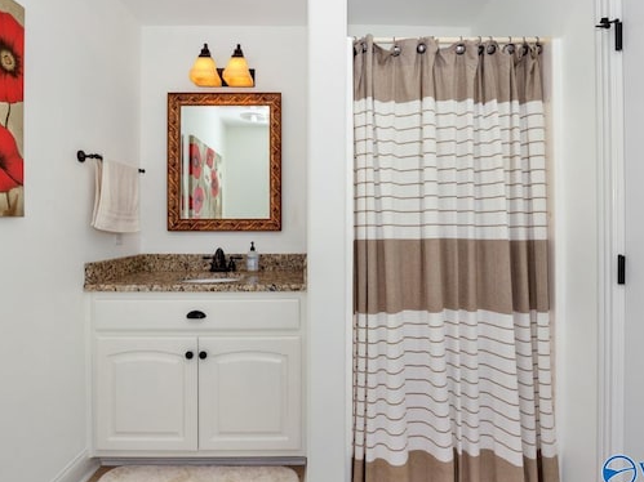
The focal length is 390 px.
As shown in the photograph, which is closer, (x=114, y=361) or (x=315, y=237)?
(x=315, y=237)

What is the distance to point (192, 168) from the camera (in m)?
2.61

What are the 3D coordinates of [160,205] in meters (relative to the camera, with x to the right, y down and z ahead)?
(-1.08, -0.24, 2.64)

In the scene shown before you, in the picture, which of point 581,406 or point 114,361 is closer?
point 581,406

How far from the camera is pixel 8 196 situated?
1.44 m

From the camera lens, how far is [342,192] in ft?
4.95

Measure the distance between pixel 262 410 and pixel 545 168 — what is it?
68.1 inches

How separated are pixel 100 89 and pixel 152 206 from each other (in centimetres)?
80

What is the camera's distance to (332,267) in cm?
152

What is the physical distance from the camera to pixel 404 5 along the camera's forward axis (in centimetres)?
234

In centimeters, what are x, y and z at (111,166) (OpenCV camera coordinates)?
(-113, -40, 210)

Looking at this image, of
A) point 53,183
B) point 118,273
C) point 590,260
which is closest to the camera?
point 590,260

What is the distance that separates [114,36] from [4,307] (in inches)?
63.7

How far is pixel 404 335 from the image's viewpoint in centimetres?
162

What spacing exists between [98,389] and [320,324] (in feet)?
4.19

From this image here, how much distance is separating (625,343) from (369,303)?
87cm

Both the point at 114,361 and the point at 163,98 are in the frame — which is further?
the point at 163,98

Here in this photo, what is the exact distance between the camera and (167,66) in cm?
259

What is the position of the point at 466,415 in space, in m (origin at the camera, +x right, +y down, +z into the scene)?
(0.58, 0.70, 1.61)

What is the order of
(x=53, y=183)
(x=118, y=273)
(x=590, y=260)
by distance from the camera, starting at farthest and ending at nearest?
(x=118, y=273) → (x=53, y=183) → (x=590, y=260)

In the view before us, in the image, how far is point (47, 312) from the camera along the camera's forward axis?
1.69 meters

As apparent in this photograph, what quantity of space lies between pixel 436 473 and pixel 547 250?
3.30ft

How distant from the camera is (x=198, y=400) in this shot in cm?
200
